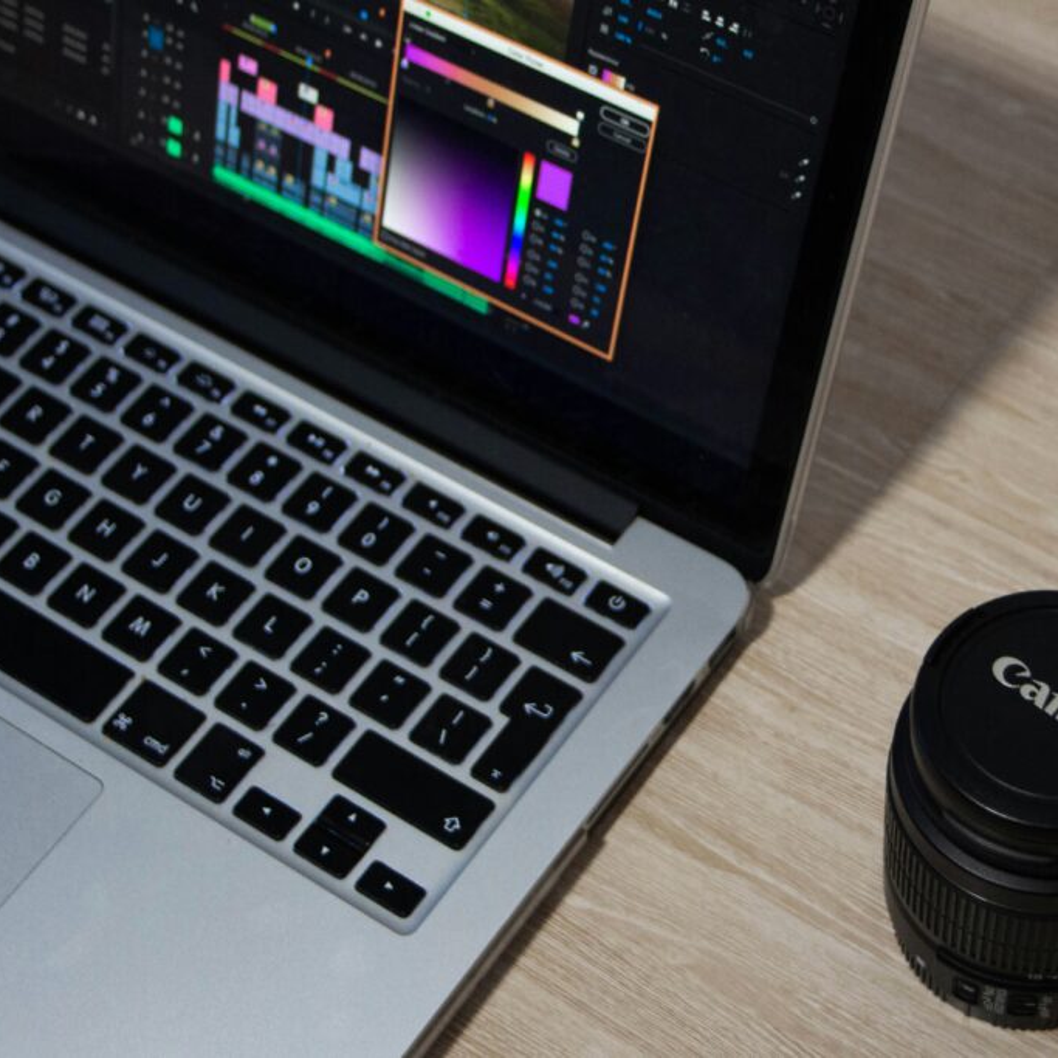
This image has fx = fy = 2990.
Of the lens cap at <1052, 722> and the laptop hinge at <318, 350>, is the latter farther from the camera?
Yes

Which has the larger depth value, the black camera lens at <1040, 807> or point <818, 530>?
point <818, 530>

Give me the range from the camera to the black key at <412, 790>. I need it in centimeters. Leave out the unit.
72.7

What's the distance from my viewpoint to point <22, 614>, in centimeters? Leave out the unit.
76.4

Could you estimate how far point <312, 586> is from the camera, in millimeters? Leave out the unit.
763

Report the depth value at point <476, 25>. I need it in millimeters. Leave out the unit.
750

